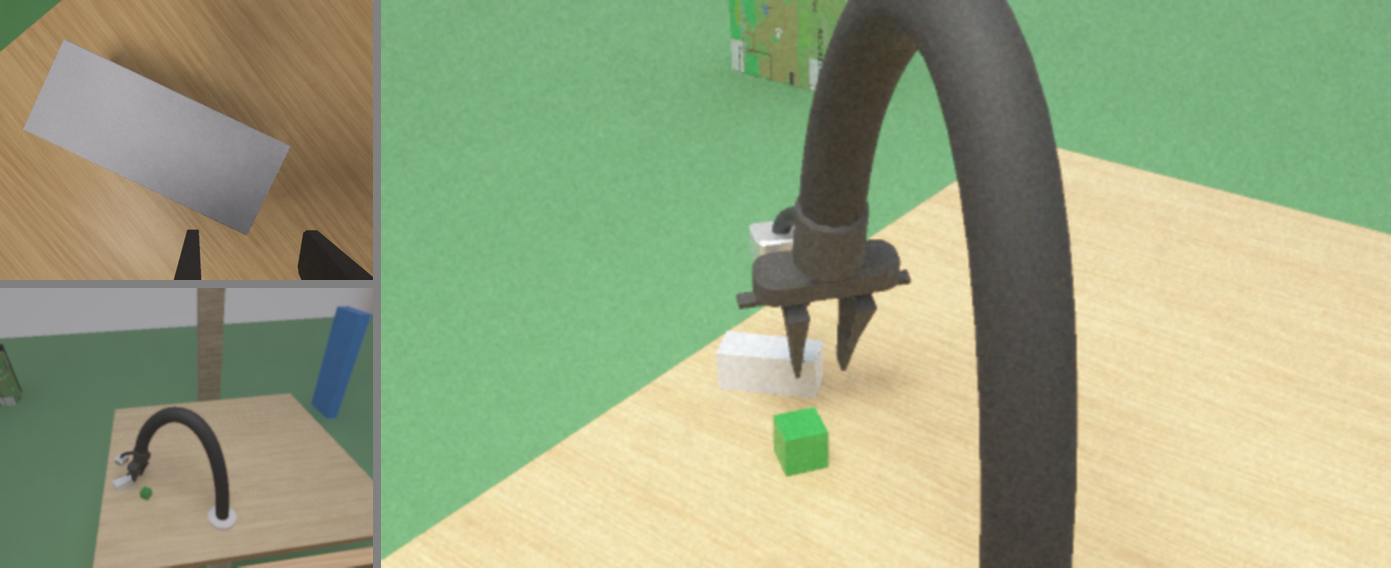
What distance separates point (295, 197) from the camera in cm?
10.7 cm

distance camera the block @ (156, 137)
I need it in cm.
7.3 cm

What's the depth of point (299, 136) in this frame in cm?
10.6 cm

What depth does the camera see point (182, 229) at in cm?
10.8 cm

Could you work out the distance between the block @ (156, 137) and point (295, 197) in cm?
7.3 cm

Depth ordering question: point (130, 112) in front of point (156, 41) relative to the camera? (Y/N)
Y

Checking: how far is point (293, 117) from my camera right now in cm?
10.6 cm

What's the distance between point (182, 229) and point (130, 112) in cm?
6.2 cm

